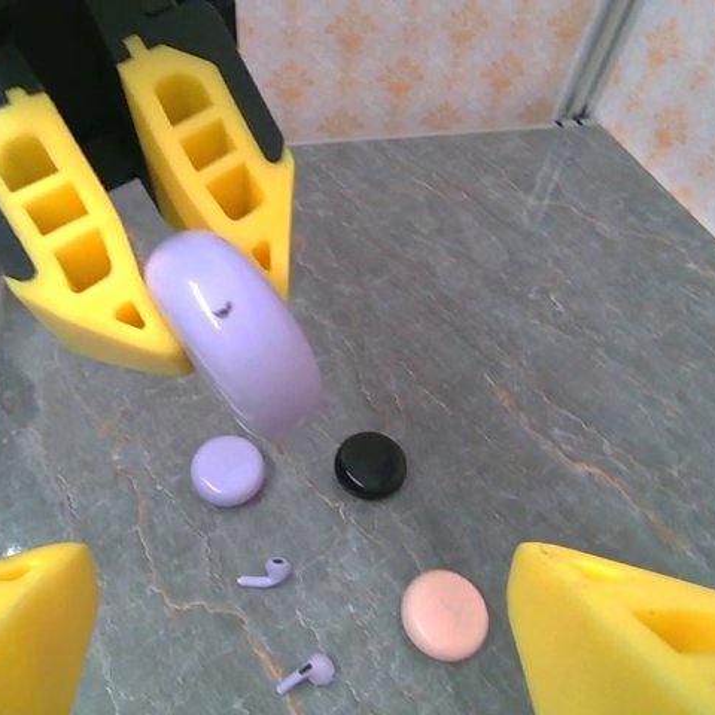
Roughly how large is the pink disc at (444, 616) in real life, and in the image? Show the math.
Actual size ≈ 4.8 cm
Endpoints: (444, 571), (444, 660)
Size in pixels = 660 − 571 = 89 px
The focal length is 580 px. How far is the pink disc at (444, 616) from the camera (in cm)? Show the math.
Distance = focal length × actual size ÷ size in pixels = 580 × 4.8 ÷ 89 = 31.3 cm
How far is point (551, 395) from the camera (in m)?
0.459
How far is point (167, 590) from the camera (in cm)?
35.0
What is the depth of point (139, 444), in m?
0.415
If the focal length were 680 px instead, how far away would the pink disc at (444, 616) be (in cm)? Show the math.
Distance = focal length × actual size ÷ size in pixels = 680 × 4.8 ÷ 89 = 36.7 cm
